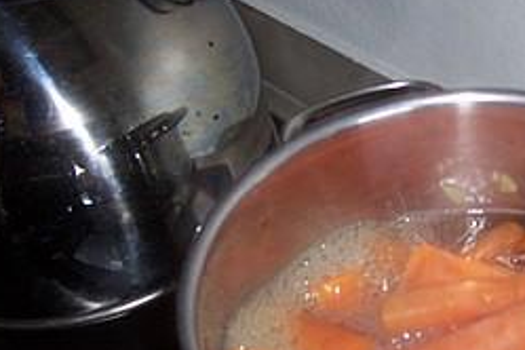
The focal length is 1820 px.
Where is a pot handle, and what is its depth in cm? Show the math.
Position in the image: (353, 102)
Opposite edges: (279, 133), (433, 83)
Apparent span = sqrt((433 - 279)**2 + (133 - 83)**2) = 162 px
Physical span ~ 6.3 cm
Depth = focal length * physical span / apparent span = 1820 * 6.3 / 162 = 70.8 cm
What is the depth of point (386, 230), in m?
0.734
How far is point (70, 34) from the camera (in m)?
0.699
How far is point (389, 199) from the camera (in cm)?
72.8
